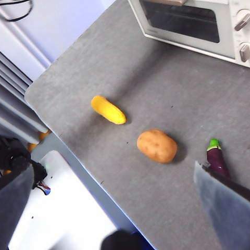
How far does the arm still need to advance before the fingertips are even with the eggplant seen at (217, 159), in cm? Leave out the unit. 26.6
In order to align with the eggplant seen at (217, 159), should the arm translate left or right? right
